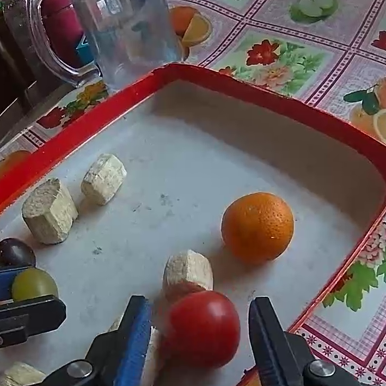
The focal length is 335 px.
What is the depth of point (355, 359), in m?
0.130
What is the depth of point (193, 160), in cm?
22.1
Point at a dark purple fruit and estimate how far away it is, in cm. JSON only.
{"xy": [12, 251], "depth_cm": 17.8}
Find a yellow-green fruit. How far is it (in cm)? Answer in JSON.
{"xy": [34, 283], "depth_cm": 15.0}
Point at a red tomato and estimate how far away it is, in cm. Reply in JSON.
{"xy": [203, 327], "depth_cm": 12.2}
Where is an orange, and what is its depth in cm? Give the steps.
Position in the image: (258, 226)
Edge pixels: (222, 241), (293, 215)
Size in the image = √((293 - 222)² + (241 - 215)²) = 76 px
Real size ≈ 3.6 cm
Depth = focal length · real size / size in the image = 335 · 3.6 / 76 = 15.9 cm
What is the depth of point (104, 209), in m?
0.213
